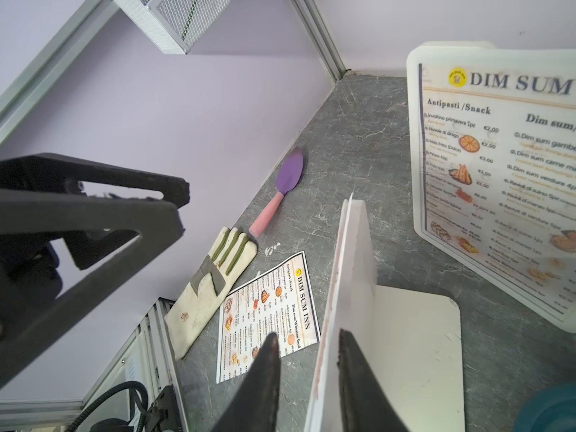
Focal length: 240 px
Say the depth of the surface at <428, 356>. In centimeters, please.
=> 25.1 centimeters
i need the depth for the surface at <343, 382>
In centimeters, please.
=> 8.2 centimeters
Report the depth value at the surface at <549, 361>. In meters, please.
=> 0.201 meters
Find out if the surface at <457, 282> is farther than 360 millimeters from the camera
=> no
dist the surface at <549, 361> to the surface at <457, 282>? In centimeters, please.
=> 9.1 centimeters
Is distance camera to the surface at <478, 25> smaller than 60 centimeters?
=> yes
